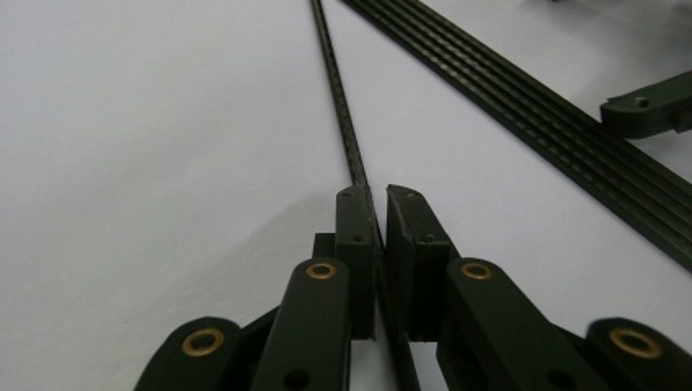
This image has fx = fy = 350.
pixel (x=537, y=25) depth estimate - 160 millimetres
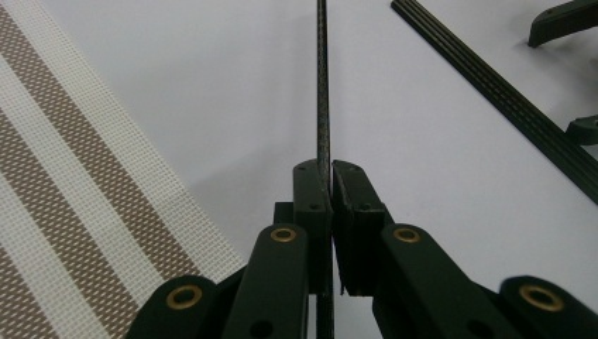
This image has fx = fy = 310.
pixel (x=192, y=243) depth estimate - 118 millimetres
